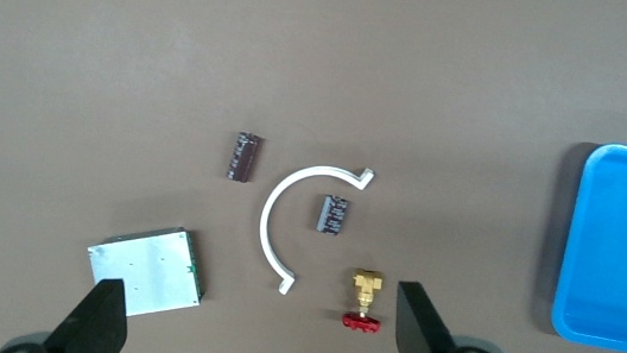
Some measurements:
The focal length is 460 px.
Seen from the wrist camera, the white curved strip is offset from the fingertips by 10.2 centimetres to the right.
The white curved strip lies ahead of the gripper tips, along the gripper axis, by 42.9 centimetres.
